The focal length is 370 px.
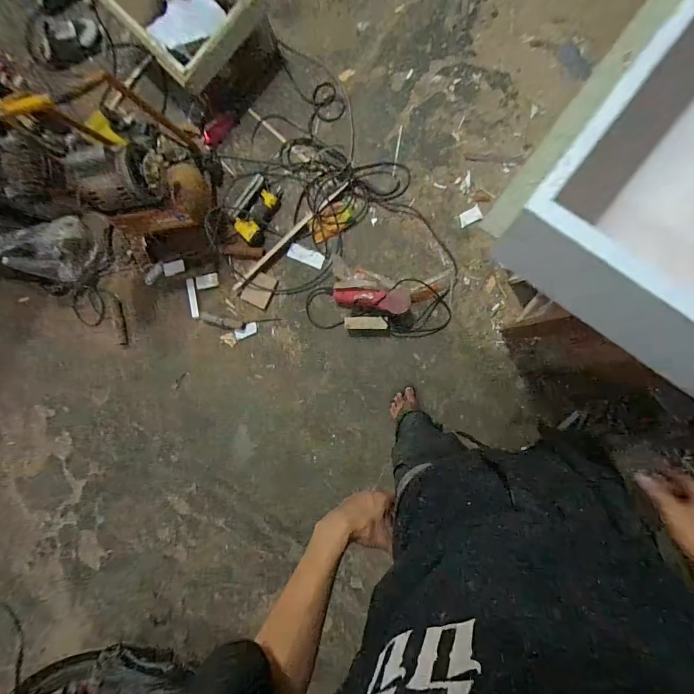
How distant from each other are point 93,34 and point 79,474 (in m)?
1.870

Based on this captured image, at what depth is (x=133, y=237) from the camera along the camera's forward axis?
59.69 inches

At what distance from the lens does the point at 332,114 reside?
137.8cm

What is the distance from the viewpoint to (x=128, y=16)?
48.45 inches

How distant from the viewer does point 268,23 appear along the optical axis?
131.2cm

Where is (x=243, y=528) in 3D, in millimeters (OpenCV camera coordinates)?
(-438, 768, 1552)

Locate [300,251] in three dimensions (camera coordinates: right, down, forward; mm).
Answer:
(-181, -376, 1440)

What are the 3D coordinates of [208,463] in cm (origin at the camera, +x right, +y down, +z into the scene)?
(-58.8, 49.5, 156.4)

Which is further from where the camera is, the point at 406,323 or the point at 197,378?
the point at 197,378

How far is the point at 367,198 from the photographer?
137.6 cm

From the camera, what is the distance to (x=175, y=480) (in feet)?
5.077

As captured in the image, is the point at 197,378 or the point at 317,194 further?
the point at 197,378

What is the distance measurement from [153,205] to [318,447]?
40.55 inches

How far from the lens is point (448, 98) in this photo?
1306 mm

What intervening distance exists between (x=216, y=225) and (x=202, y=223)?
0.052 m

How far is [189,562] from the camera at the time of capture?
60.15 inches

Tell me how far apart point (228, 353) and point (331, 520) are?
3.759 ft

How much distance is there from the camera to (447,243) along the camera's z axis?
4.395 feet

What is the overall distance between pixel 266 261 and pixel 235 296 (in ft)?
0.611

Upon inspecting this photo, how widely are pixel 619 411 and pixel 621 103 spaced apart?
102.8 centimetres
